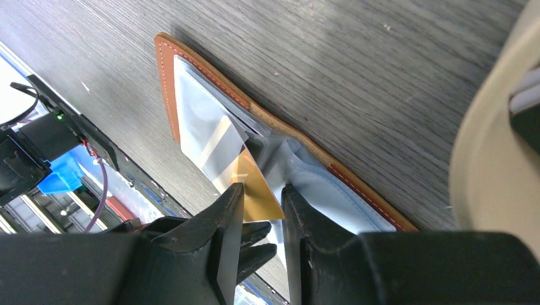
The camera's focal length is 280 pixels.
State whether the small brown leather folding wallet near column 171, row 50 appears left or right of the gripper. left
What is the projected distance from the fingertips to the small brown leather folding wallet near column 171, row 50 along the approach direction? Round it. 4 centimetres
